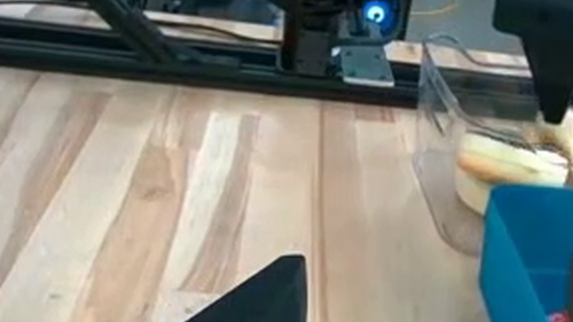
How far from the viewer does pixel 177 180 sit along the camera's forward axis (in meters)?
0.509

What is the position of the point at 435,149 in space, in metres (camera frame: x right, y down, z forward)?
(0.125, -0.009, 0.534)

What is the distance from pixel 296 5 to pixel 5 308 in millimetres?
351

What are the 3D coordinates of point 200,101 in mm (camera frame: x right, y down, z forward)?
(-76, -54, 622)

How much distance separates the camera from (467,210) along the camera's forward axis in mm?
479

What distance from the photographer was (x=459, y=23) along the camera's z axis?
3388mm

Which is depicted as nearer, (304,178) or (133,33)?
(304,178)

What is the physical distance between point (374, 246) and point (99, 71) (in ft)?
1.085

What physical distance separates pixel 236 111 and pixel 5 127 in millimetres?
184

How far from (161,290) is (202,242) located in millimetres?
51

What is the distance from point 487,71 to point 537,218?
0.340 metres

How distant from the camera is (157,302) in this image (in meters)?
0.397

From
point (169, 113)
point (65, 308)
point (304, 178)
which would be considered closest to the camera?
point (65, 308)

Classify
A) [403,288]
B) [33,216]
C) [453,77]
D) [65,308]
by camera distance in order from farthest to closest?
[453,77], [33,216], [403,288], [65,308]

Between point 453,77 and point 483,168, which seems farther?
point 453,77

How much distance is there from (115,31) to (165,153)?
6.11 inches

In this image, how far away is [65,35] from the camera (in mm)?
677

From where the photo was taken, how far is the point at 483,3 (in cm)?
375.3

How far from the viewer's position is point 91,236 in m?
0.446

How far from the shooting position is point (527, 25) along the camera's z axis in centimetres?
33.8

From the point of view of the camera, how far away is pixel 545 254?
17.00 inches

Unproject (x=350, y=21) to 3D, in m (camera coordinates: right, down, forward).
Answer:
(0.074, -0.155, 0.730)
